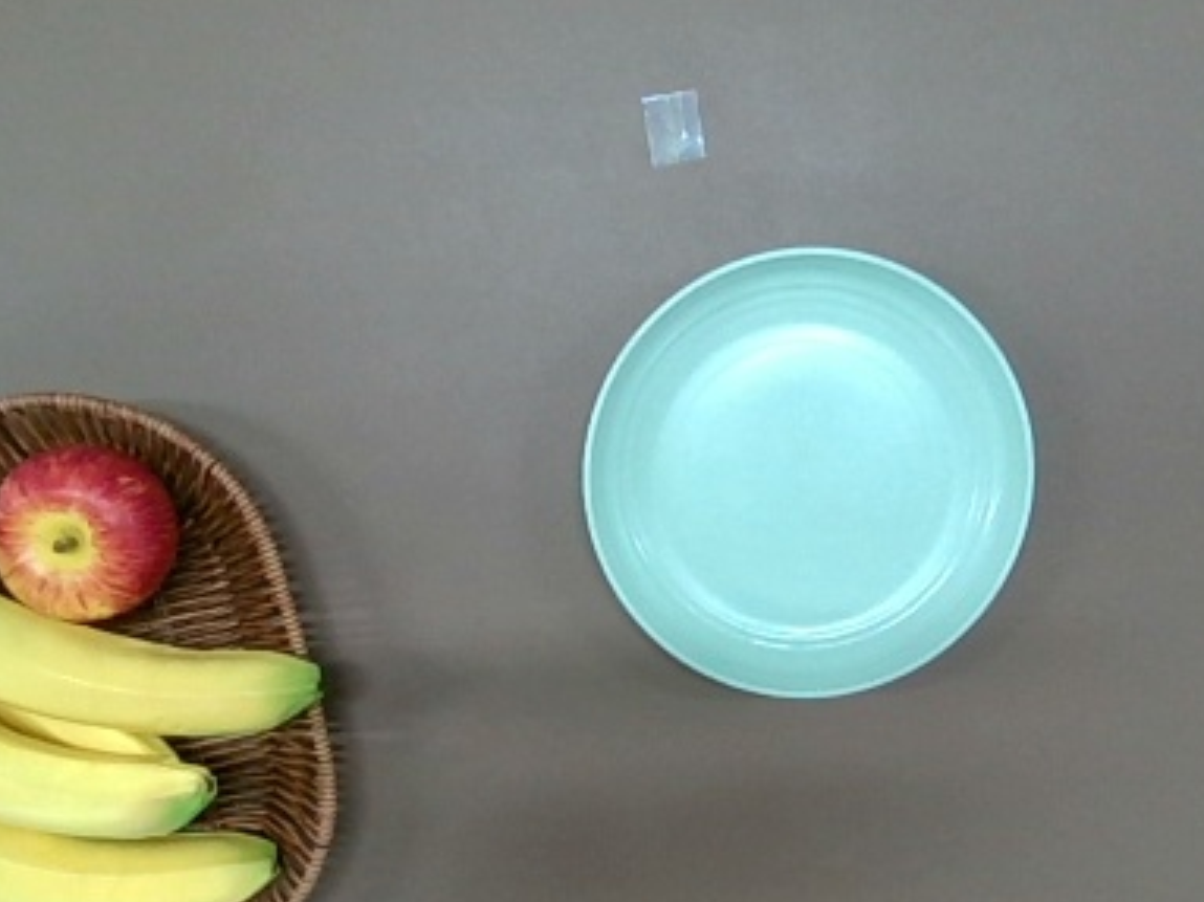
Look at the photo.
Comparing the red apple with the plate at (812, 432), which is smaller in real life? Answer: red apple
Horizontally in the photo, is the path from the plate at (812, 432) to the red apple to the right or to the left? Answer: left
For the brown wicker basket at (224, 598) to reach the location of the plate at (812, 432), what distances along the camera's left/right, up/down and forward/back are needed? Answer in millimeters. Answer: 272 to the right, then 75 up, then 15 back
